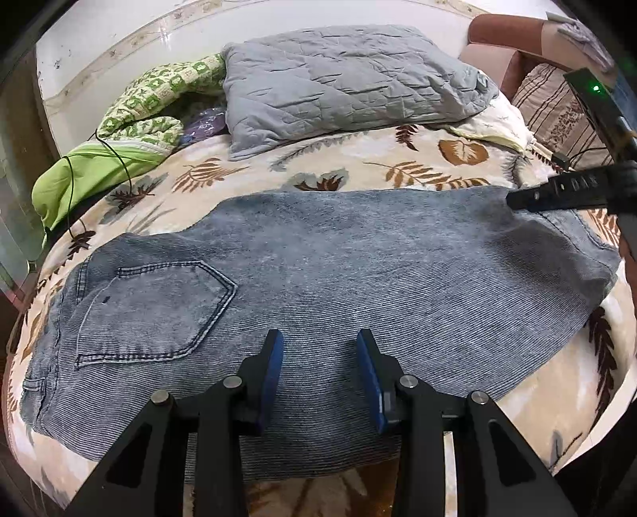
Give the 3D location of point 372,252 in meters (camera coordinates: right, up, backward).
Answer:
(0.041, 0.016, -0.181)

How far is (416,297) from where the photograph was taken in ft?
0.483

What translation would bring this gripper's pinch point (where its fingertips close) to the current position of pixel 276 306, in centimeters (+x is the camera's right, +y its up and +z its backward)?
(-2.5, 1.4, -2.1)

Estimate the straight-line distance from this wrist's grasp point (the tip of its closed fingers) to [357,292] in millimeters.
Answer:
43

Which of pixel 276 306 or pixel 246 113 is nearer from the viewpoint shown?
pixel 276 306

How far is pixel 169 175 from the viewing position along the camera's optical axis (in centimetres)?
42.4

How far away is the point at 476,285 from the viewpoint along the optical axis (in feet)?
0.478

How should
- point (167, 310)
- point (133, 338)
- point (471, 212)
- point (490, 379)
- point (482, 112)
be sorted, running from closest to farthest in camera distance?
point (490, 379) < point (133, 338) < point (167, 310) < point (471, 212) < point (482, 112)

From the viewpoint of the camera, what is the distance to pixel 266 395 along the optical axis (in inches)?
3.05

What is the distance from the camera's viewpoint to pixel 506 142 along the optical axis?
342 millimetres

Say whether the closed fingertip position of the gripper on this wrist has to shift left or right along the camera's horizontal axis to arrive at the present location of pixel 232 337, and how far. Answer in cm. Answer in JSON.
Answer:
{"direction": "left", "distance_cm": 5.1}

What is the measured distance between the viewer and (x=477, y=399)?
0.205ft

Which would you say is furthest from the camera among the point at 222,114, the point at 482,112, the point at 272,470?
the point at 222,114

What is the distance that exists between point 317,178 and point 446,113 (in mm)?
390

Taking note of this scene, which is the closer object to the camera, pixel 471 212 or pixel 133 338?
pixel 133 338

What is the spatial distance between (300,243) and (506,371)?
0.571 ft

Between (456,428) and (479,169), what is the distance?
39.6 centimetres

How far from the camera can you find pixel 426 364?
0.380 ft

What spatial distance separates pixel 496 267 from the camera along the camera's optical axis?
6.04 inches

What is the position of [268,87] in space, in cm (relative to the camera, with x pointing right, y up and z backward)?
(-9.9, 37.3, -37.8)

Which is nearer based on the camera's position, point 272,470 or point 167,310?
point 272,470

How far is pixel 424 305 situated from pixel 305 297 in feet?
0.248

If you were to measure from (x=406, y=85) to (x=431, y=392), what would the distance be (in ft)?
1.772

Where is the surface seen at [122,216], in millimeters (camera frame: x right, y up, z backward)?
(-372, 111, -348)

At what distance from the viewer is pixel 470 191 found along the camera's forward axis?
215mm

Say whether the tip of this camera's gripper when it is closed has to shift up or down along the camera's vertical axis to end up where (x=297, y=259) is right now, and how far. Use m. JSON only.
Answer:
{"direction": "up", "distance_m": 0.045}

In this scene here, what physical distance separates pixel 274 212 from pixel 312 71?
0.390 meters
